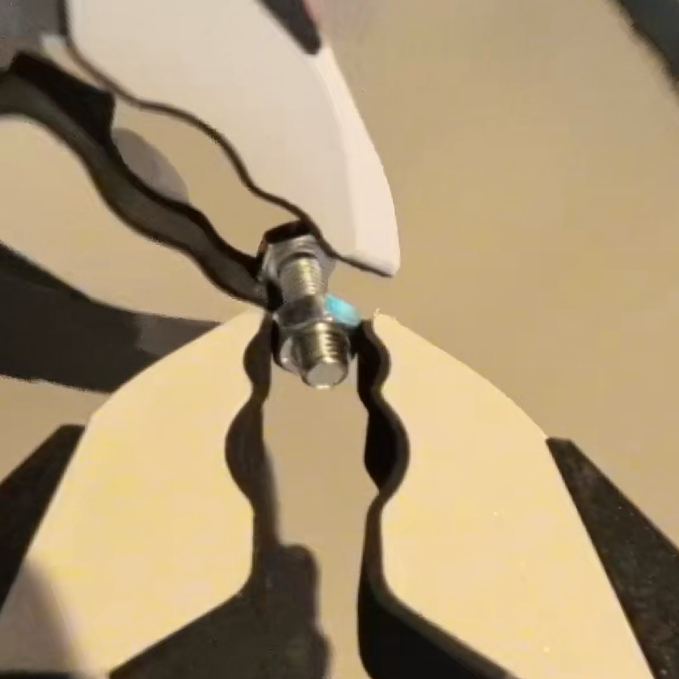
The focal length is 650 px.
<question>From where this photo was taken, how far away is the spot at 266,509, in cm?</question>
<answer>18.8 cm</answer>
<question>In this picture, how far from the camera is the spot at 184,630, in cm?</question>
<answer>6.4 cm</answer>
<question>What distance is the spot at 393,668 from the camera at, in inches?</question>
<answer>2.8 in</answer>
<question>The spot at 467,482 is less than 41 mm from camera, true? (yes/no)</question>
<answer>No</answer>
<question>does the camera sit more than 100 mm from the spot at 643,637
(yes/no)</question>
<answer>No</answer>
